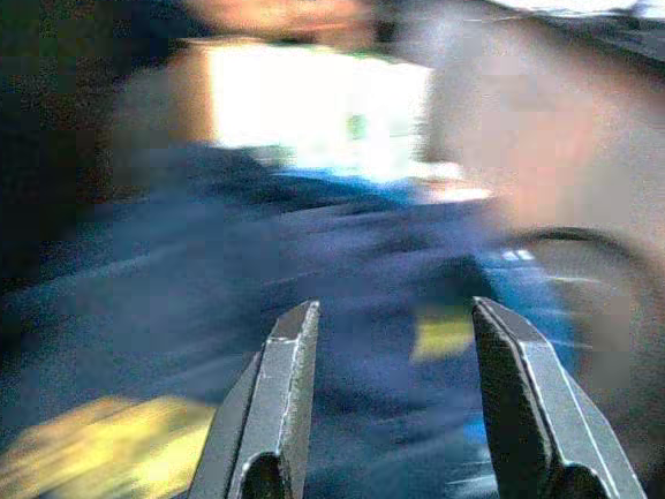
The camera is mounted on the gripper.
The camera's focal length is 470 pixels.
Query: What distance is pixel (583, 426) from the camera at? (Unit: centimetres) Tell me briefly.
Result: Pixel (583, 426) is at a depth of 6.9 centimetres.
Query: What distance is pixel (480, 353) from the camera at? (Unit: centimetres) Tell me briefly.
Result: Pixel (480, 353) is at a depth of 10.1 centimetres.
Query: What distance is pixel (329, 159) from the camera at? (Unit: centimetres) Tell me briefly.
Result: Pixel (329, 159) is at a depth of 50.1 centimetres.
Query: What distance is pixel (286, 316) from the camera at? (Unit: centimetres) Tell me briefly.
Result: Pixel (286, 316) is at a depth of 9.8 centimetres.
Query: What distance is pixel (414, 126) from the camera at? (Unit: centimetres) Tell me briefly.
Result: Pixel (414, 126) is at a depth of 52.5 centimetres.
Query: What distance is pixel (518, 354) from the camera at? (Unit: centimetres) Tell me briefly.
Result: Pixel (518, 354) is at a depth of 8.2 centimetres.
